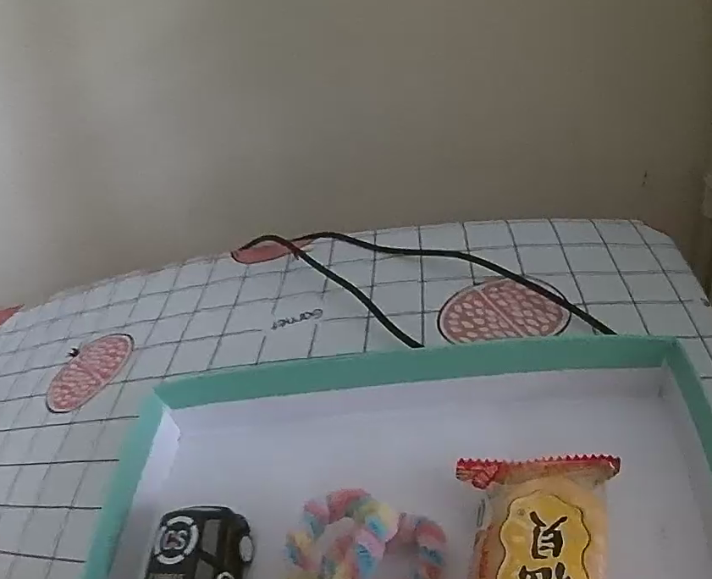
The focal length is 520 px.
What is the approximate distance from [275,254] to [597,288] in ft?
0.71

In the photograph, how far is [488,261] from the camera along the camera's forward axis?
30.4 cm

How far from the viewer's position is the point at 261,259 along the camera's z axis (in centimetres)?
37.0

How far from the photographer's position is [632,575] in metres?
0.14

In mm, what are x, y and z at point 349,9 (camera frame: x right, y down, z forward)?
(-6, -216, 356)

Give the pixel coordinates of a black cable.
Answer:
(363, 300)

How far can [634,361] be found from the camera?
201 millimetres

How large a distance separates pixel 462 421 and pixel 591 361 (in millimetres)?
63

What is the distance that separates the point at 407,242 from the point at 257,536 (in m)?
0.22

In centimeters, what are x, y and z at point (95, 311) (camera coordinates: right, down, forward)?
(-20.5, 0.8, 37.7)

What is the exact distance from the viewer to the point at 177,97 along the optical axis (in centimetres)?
39.2

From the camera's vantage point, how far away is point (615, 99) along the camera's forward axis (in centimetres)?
37.6

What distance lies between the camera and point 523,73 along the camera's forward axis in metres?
0.38

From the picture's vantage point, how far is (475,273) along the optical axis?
30.4 centimetres

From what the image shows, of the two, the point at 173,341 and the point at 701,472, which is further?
the point at 173,341

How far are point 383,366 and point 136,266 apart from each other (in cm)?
34.1

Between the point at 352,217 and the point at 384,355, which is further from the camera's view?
the point at 352,217

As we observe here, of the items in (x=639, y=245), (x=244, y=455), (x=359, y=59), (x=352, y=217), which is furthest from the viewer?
(x=352, y=217)

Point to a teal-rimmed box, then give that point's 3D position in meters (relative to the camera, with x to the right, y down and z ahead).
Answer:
(127, 471), at (-0.102, 0.075, 0.204)
